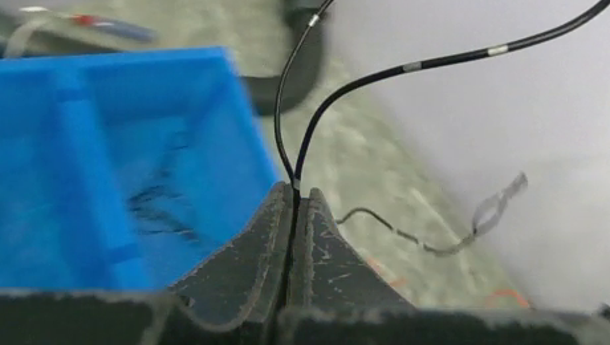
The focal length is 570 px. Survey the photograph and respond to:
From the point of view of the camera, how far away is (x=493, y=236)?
0.793 m

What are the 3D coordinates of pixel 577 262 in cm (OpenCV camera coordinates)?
(35.2, 11.5, 73.2)

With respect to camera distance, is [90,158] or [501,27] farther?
[501,27]

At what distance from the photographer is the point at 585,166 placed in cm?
66.6

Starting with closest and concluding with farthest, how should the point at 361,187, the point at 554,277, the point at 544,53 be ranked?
1. the point at 544,53
2. the point at 361,187
3. the point at 554,277

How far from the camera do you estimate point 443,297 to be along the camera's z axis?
705 millimetres

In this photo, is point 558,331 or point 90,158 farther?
point 90,158

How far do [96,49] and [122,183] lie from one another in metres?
0.135

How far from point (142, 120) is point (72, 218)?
15.4 centimetres

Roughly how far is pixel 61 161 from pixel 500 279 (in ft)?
1.857

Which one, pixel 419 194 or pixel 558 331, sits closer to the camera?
pixel 558 331

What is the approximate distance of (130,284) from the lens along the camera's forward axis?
16.44 inches

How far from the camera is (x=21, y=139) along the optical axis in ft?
1.728

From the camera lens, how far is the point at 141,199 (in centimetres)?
56.6

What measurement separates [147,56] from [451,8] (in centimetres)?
38.0

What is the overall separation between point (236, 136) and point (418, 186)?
31.2 cm

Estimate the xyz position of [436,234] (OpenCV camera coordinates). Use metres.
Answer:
(0.172, 0.079, 0.747)

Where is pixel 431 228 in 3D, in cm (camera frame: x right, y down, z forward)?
(16.5, 7.2, 74.5)

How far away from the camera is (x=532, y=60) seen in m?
0.650

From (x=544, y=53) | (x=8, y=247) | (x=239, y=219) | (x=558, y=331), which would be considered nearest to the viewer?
(x=558, y=331)

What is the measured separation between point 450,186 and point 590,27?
0.298 metres

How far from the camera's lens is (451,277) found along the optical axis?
725 millimetres

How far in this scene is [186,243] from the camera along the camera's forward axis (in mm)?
569
